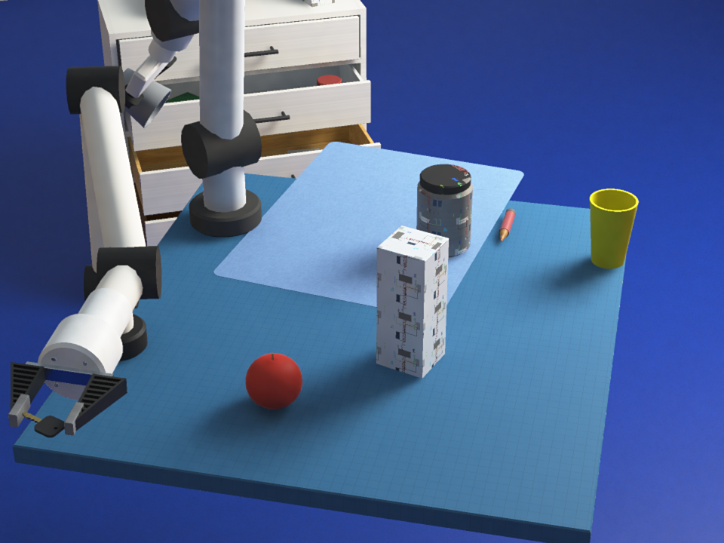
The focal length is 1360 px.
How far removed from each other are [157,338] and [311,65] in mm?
1556

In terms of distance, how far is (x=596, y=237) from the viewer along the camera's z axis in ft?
6.853

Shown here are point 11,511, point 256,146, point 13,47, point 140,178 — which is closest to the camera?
point 256,146

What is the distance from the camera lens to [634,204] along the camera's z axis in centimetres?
208.2

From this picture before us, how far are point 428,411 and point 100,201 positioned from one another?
20.11 inches

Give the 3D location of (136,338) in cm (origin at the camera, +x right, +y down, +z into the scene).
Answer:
(-31.5, 9.4, 189.2)

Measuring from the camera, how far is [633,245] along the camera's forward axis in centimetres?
362.9

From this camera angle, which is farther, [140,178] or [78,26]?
[78,26]

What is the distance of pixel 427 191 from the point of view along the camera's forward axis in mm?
2091

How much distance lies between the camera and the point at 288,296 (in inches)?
80.44

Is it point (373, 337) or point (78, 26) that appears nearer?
point (373, 337)

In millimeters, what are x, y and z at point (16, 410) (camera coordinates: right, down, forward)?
(-346, 139, 1357)

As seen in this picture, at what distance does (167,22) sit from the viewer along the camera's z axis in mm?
2164

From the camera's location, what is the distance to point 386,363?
74.04 inches

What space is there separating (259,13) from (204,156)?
127.0 cm

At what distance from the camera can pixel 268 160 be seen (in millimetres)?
3236

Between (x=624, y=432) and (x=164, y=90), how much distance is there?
1.262m
